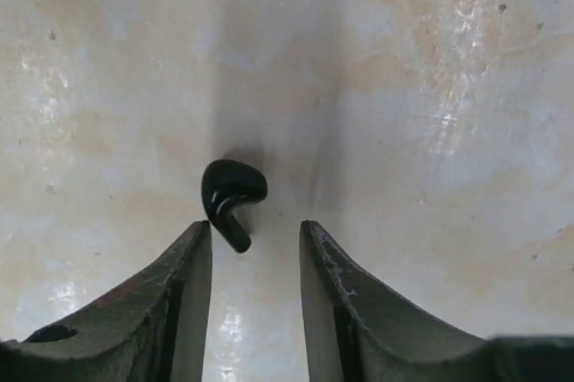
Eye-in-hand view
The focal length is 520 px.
> how far is the small glossy black earbud located at column 235, row 185 in front of gripper along the direction its pointing
0.010m
> how much to nudge the hand left or right for the small glossy black earbud located at column 235, row 185
0.006m left
